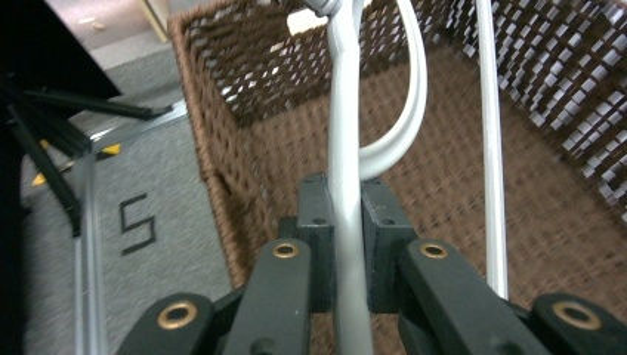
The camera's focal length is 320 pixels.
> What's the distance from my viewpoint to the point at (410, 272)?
Measured from the camera, the point at (410, 272) is 0.069 m away.
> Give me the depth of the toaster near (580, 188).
I can't spot any toaster.
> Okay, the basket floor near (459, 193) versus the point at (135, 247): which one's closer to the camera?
Measured from the camera, the closer of the basket floor near (459, 193) and the point at (135, 247) is the basket floor near (459, 193).
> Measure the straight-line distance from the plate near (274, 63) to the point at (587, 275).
I don't see the plate anywhere in the frame.
